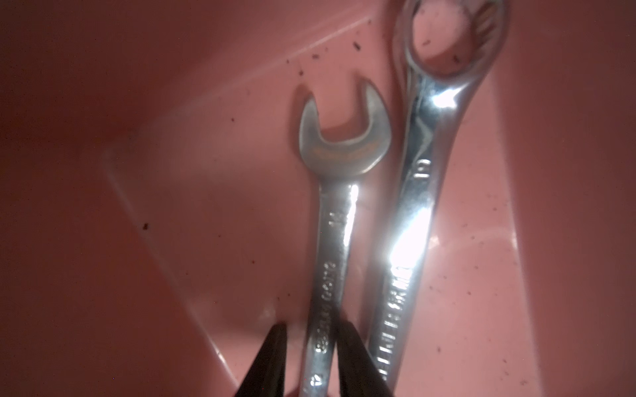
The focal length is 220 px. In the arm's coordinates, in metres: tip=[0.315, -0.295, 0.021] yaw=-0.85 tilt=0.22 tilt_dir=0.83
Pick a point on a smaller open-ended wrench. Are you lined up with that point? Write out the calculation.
Smaller open-ended wrench: pixel (339, 161)
Spot straight below the gripper: (315, 325)
Offset right in the picture ≈ 0.009 m
Offset up in the picture ≈ 0.066 m
Picture right, in the arm's axes = (cos(yaw), sin(yaw)) = (cos(-0.85), sin(-0.85)) = (0.660, -0.751)
Picture up, in the arm's axes = (-sin(yaw), cos(yaw)) = (0.751, 0.660)
Move = offset right · picture right + offset up · picture up = 0.009 · (0.660, -0.751) + 0.066 · (0.751, 0.660) = (0.056, 0.037) m
Target = tip + move = (0.315, -0.295) + (0.056, 0.037) = (0.371, -0.258) m
Distance to move = √(0.056² + 0.037²) = 0.067 m
Lined up (within 0.02 m)? 0.067 ≥ 0.02, so no
